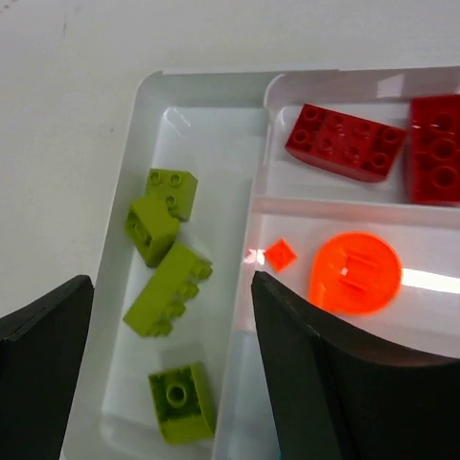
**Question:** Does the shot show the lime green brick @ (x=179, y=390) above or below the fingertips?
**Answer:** below

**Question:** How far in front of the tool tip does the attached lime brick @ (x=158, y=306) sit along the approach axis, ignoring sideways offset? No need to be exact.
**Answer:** 4 centimeters

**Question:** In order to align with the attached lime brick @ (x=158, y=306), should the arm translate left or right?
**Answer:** left

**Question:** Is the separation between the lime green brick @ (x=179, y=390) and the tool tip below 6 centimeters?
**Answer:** no

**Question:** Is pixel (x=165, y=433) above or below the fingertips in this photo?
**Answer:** below

